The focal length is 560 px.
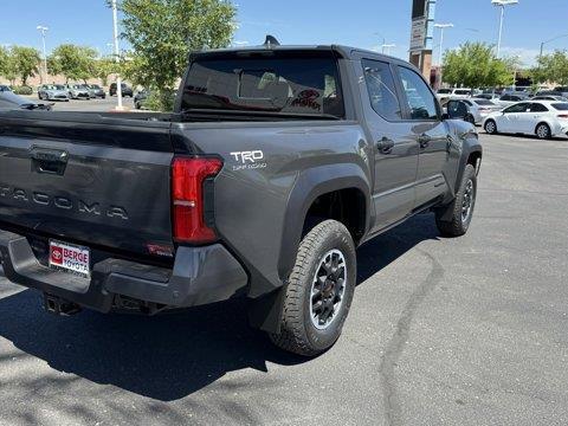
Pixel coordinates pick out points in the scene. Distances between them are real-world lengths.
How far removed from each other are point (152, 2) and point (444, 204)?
11.6 meters

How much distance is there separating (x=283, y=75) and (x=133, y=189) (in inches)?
75.2

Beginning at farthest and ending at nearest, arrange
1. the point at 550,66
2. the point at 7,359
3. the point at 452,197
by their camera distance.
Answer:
the point at 550,66
the point at 452,197
the point at 7,359

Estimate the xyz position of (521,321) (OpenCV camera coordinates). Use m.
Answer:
(1.78, 0.81, 4.26)

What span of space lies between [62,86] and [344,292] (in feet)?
193

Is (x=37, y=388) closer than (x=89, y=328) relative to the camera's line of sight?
Yes

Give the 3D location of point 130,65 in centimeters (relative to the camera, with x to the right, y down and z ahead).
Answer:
(-436, -419, 1570)

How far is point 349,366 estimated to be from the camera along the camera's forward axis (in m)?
3.49

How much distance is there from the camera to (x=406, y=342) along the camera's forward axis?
3.83m

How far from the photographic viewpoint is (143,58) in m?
15.5

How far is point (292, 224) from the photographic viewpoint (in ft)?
9.93

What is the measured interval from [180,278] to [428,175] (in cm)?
328

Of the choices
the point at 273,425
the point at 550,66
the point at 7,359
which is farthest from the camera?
the point at 550,66

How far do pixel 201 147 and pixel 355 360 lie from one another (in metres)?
1.83

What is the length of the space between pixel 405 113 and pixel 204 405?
9.62 feet

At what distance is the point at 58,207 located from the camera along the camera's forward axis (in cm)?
296

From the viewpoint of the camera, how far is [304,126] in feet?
10.7

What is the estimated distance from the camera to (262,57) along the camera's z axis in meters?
4.22

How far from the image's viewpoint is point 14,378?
3199mm

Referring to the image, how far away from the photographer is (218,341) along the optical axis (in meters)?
3.79

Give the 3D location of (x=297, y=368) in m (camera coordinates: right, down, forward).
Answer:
(0.08, 0.96, 3.46)

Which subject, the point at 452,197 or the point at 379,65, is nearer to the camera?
the point at 379,65

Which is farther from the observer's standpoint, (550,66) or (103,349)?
(550,66)
